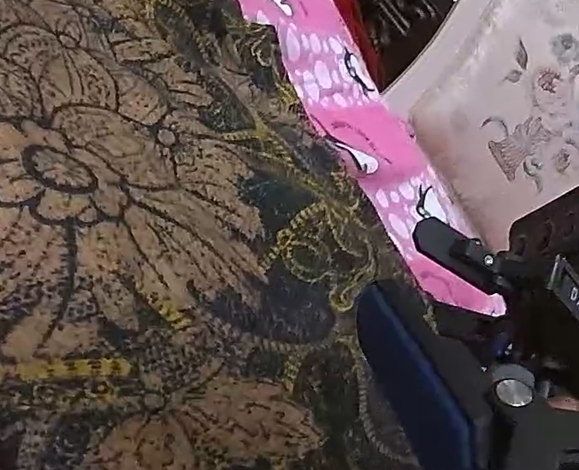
Q: Given the surface at (443, 320) and the surface at (494, 420), return the one closer to the camera. Answer in a sentence.
A: The surface at (494, 420) is closer.
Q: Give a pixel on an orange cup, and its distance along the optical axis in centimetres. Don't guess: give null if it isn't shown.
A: null
Q: More than 100cm between the camera and the surface at (413, 115)? True or false?
A: False.
Q: Tell me how far into the scene the white upholstered chair sits, measured from the camera. Tell me briefly. Don't guess: give null if it isn't shown.
A: 66.5cm.
